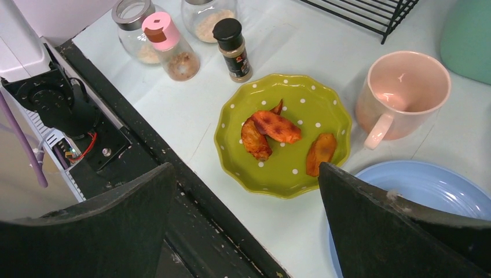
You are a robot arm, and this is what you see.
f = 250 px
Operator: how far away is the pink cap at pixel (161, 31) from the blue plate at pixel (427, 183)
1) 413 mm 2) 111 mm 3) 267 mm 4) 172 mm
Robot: 1
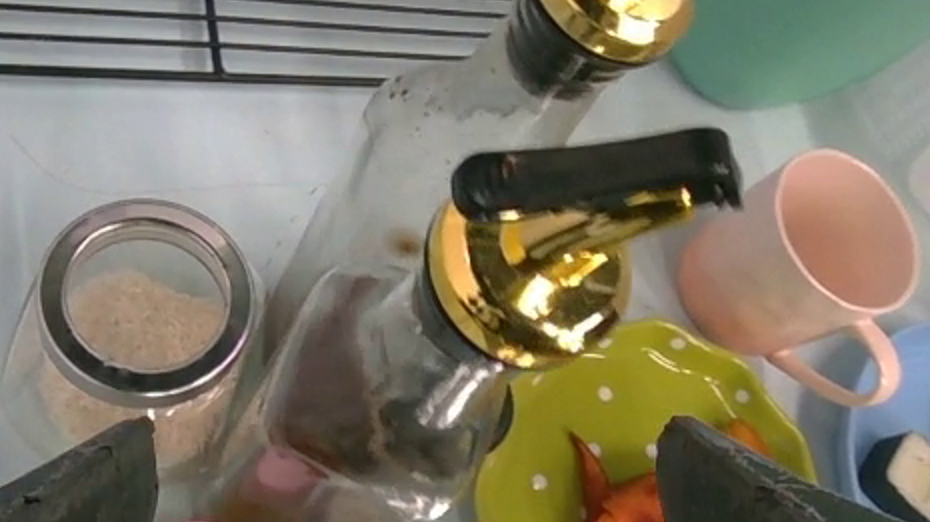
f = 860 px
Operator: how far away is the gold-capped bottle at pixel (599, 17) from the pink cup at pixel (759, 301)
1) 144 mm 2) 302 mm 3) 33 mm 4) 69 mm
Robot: 2
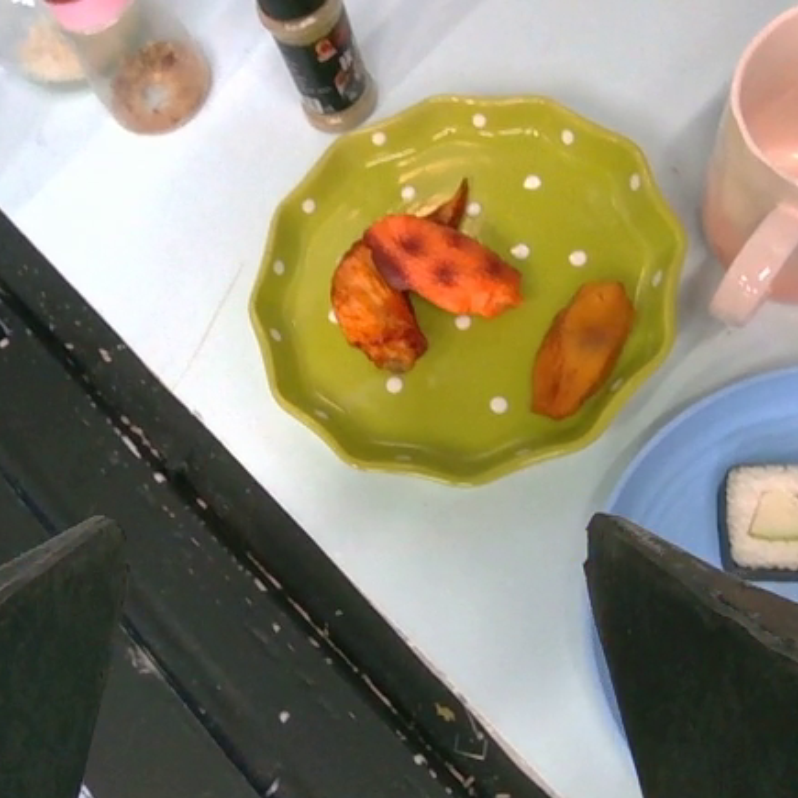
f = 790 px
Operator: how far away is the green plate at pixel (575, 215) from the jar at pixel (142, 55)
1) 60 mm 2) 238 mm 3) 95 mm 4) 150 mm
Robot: 2
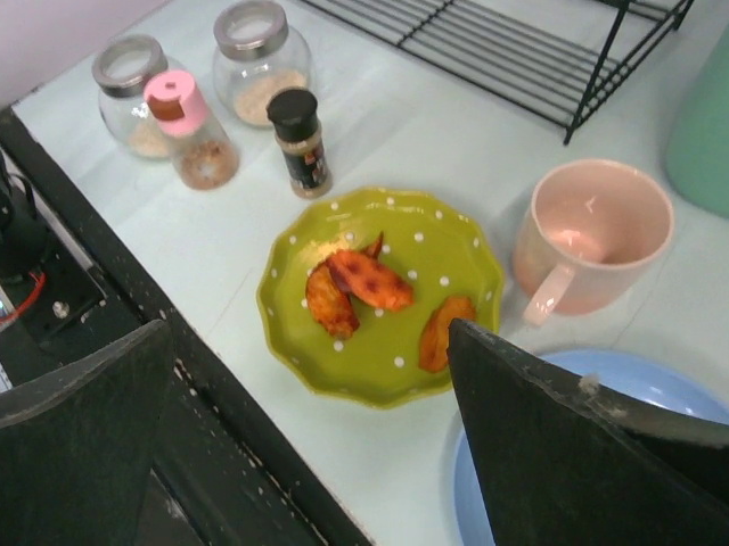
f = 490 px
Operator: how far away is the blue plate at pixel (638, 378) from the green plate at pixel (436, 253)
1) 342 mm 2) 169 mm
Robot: 2
